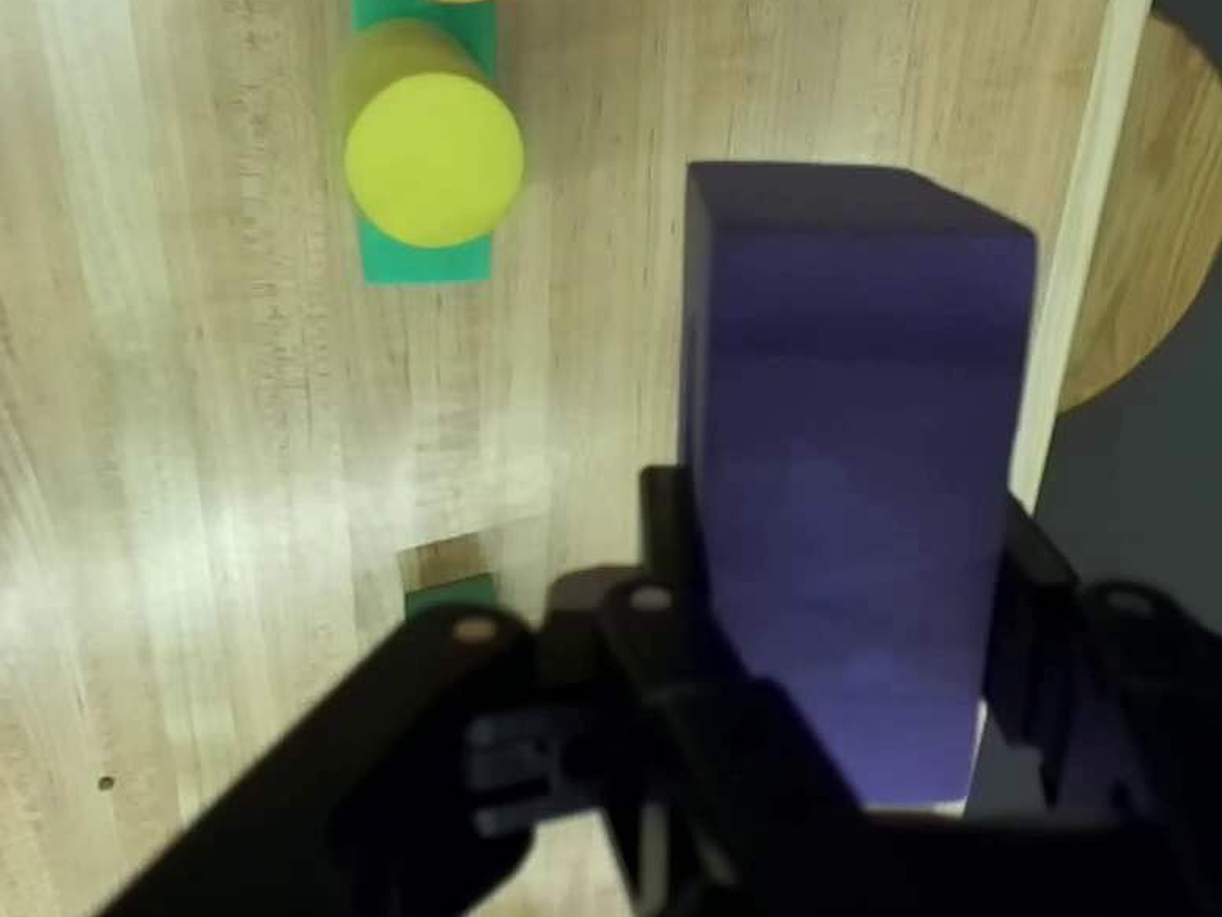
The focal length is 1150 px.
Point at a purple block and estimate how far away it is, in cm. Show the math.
Location: (857, 274)
Edge pixels: (695, 478), (1006, 490)
Span in the image = sqrt((1006 - 695)^2 + (490 - 478)^2) = 311 px
True span: about 4.0 cm
Depth = focal length * true span / span in the image = 1150 * 4.0 / 311 = 14.8 cm
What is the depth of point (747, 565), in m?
0.148
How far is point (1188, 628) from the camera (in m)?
0.122
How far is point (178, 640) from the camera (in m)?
0.463
